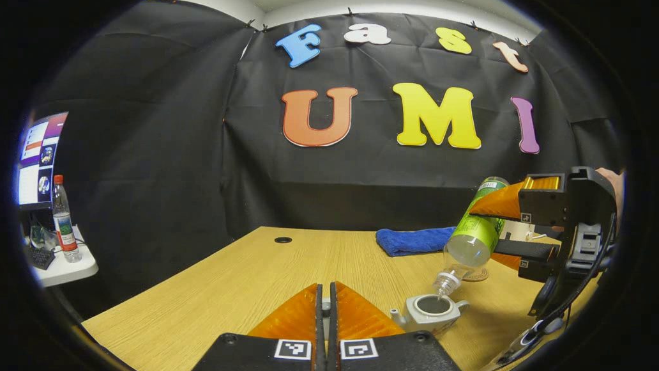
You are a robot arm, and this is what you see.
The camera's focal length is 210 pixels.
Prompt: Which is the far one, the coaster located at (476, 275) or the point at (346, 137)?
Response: point at (346, 137)

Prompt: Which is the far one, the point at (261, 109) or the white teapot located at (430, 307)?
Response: point at (261, 109)

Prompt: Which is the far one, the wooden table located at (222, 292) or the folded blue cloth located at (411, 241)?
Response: folded blue cloth

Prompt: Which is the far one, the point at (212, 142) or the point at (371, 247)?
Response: point at (212, 142)

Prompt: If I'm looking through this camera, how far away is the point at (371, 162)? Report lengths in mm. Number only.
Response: 703

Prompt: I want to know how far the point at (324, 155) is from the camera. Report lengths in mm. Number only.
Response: 740

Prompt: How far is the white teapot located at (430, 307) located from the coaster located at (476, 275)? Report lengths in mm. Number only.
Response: 224

